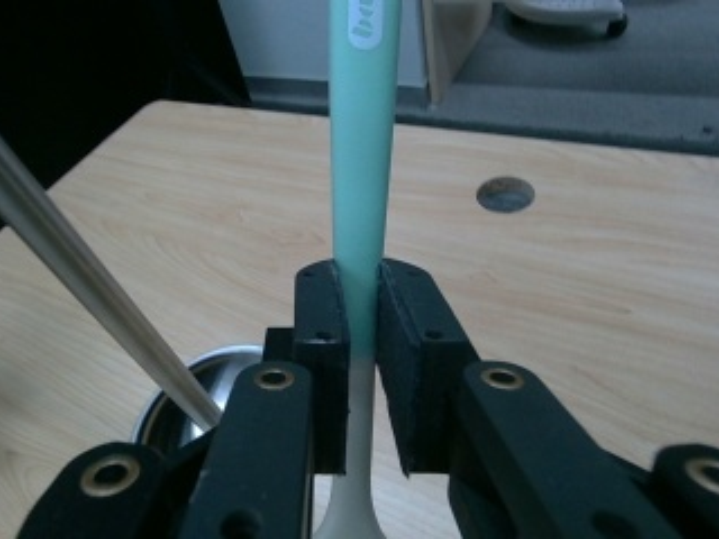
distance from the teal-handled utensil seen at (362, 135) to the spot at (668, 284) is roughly 13.8in
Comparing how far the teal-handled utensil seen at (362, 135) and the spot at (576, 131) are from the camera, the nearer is the teal-handled utensil seen at (362, 135).
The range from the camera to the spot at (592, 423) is 12.1in.
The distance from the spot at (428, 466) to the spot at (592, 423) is 10.5in.
